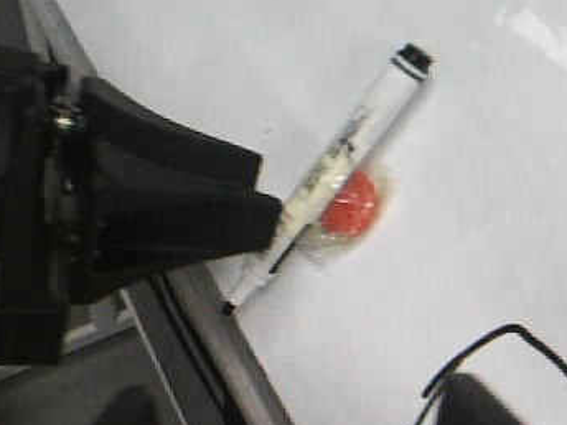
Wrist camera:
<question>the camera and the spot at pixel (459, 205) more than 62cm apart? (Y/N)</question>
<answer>N</answer>
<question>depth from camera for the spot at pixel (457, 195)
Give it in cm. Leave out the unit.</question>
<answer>29.2</answer>
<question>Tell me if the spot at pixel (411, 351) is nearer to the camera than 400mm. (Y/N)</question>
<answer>Y</answer>
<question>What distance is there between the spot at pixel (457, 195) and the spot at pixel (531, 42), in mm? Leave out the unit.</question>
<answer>59</answer>
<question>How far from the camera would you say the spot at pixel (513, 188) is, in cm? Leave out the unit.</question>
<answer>27.7</answer>
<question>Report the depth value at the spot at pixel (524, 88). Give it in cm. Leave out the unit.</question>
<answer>27.8</answer>
